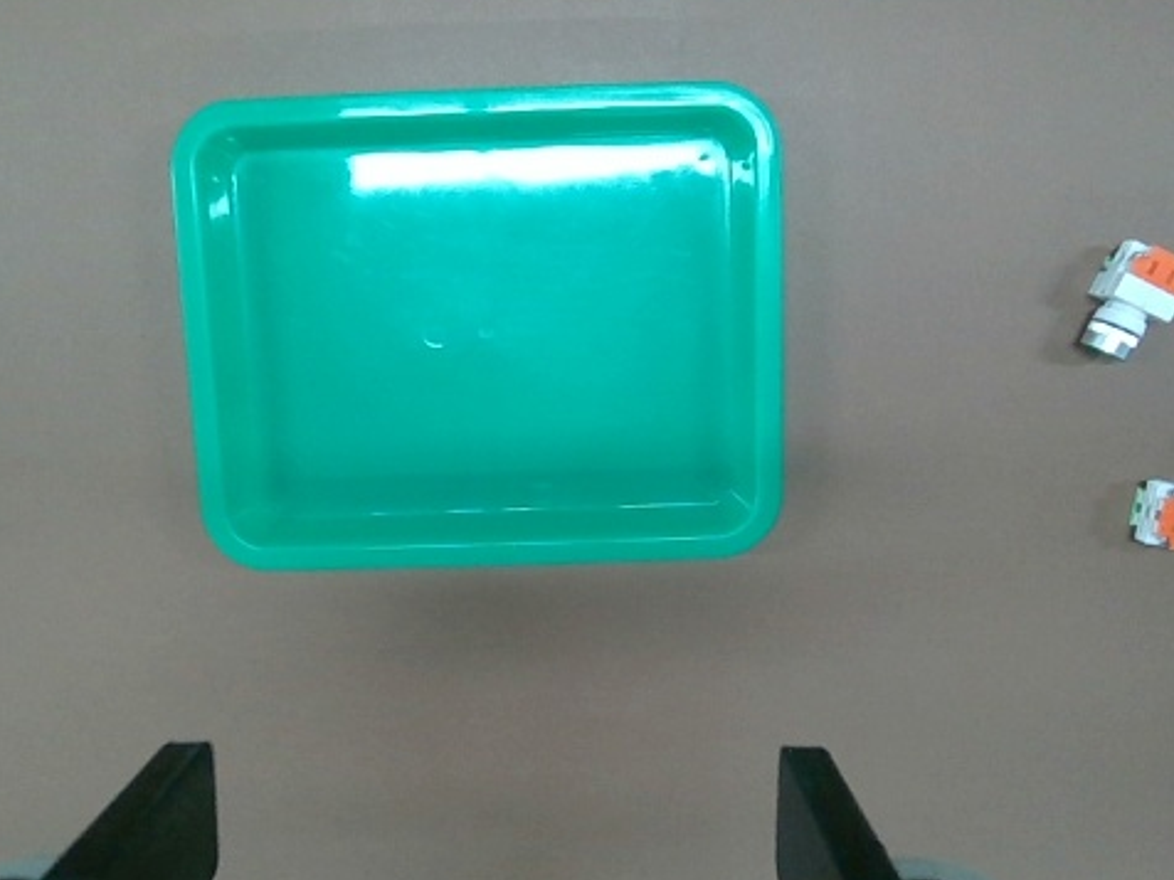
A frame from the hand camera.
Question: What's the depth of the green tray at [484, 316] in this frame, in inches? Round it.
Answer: 22in

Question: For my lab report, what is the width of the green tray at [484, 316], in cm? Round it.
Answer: 33cm

